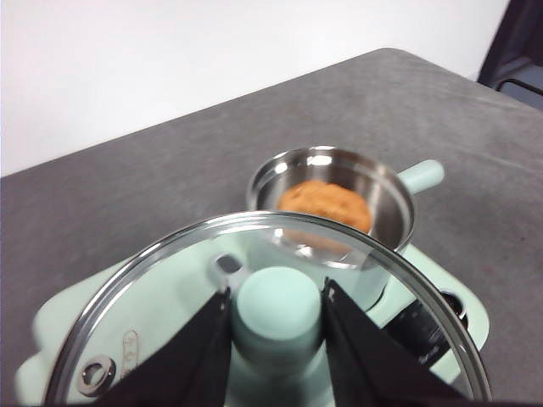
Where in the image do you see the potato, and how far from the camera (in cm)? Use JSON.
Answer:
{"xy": [325, 203], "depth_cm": 36.3}

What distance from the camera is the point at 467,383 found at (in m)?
0.147

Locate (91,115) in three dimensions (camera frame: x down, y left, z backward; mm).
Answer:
(-136, 289, -599)

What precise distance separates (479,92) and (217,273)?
835mm

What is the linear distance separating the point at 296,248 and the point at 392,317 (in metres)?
0.201

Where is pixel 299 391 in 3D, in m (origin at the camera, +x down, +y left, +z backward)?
(0.058, -0.007, -0.120)

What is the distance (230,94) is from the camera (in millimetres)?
750

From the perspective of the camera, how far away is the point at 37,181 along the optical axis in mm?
562

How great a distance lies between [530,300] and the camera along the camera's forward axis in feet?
1.512

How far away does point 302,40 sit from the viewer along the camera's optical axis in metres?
0.790

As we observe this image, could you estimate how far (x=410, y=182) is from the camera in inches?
16.61

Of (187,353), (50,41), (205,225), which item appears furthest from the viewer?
(50,41)

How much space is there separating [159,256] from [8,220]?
0.442m

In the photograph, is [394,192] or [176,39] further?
[176,39]

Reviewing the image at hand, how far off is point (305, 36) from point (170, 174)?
0.424m

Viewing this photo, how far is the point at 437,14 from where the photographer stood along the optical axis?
1053 mm

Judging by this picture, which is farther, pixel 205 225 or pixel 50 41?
pixel 50 41

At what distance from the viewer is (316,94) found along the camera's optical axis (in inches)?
30.99
